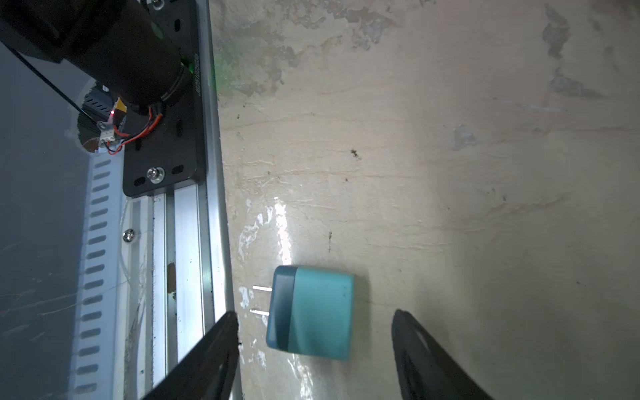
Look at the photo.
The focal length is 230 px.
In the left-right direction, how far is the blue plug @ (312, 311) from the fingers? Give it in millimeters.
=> left by 3mm
